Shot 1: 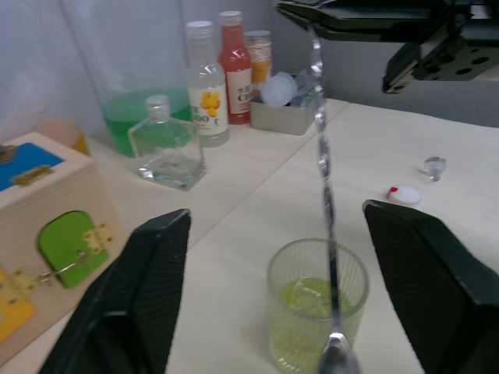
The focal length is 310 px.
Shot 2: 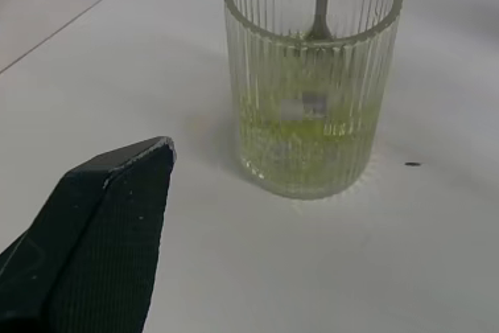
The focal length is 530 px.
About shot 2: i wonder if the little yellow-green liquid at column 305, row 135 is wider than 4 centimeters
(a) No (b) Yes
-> b
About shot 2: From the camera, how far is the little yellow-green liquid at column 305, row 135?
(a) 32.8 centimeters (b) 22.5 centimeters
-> b
